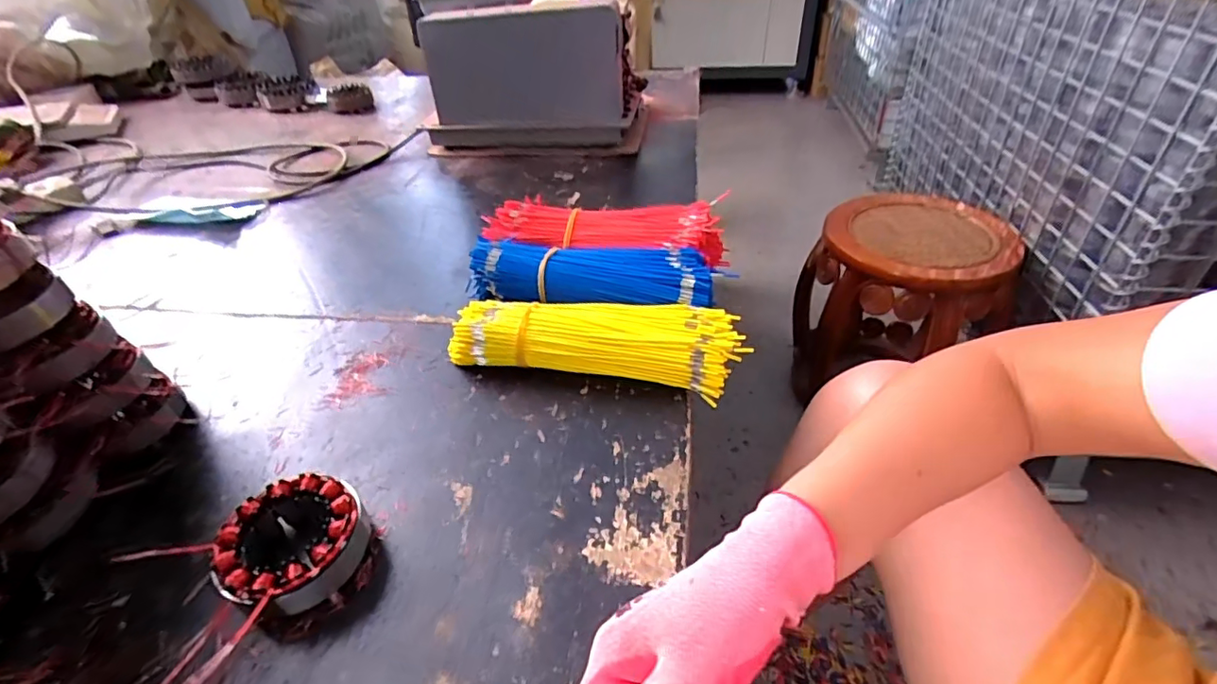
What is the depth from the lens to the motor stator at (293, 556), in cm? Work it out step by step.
Edge pixels: (227, 600), (354, 488)
Real span across the line of sight ≈ 11.2 cm
Span in pixels = √((354 − 227)² + (600 − 488)²) = 169 px
Focal length ≈ 570 px
Depth = focal length × real span / span in pixels = 570 × 11.2 / 169 = 37.8 cm
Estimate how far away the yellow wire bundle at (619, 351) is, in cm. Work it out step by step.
Edge pixels: (463, 306), (752, 353)
Real span across the line of sight ≈ 26.3 cm
Span in pixels = √((752 − 463)² + (353 − 306)²) = 293 px
Depth = focal length × real span / span in pixels = 570 × 26.3 / 293 = 51.2 cm
